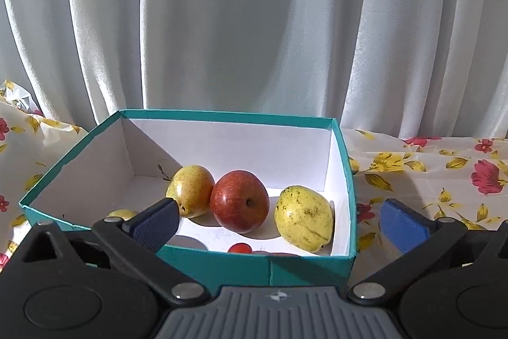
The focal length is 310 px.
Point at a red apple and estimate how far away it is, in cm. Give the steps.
Pixel: (238, 198)
Endpoints: (222, 176), (256, 227)
Span in pixels = sqrt((256 - 222)^2 + (227 - 176)^2) = 61 px
True span ≈ 6.7 cm
Depth = focal length * true span / span in pixels = 310 * 6.7 / 61 = 34.0 cm
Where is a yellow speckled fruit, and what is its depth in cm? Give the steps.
Pixel: (303, 215)
Endpoints: (292, 244), (317, 192)
Span in pixels = sqrt((317 - 292)^2 + (244 - 192)^2) = 58 px
True span ≈ 6.0 cm
Depth = focal length * true span / span in pixels = 310 * 6.0 / 58 = 32.1 cm
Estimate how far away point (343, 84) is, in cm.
51.5
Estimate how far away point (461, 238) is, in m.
0.074
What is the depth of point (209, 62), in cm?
47.5
